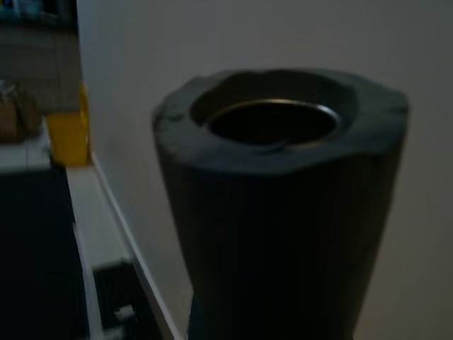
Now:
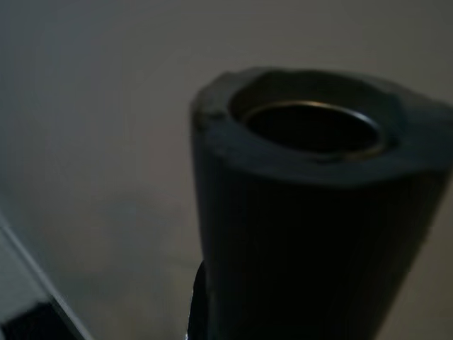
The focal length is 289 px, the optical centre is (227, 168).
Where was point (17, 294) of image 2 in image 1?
[107, 248]
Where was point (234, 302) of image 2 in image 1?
on the gripper
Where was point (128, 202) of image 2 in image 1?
hidden
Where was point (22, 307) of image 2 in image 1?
[109, 261]
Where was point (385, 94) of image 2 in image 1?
on the gripper
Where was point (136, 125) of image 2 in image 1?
hidden
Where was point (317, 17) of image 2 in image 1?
out of view
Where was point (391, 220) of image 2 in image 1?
on the gripper
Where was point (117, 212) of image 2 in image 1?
hidden
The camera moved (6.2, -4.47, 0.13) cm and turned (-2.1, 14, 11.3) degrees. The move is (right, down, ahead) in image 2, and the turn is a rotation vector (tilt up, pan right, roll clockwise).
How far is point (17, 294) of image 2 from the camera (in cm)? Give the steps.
In image 1: (107, 248)
Lens distortion: small
Without the rotation = (107, 248) rotated by (2.1, -14, -11.3) degrees = (36, 279)
Parallax in x = 36 − 17 = 19 px
Pixels from centre = 36 − 227 = -191 px
Depth = (focal length × move right − pixels from centre × move ahead) ÷ parallax = (289 × 6.2 − (-191) × 0.13) ÷ 19 = (1791.8 − (-24.83)) ÷ 19 = 1816.63 ÷ 19 = 95.6 cm
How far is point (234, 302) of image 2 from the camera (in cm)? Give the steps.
In image 1: it moves with the camera, so can't triangulate
Estimated depth ≈ 7.9 cm
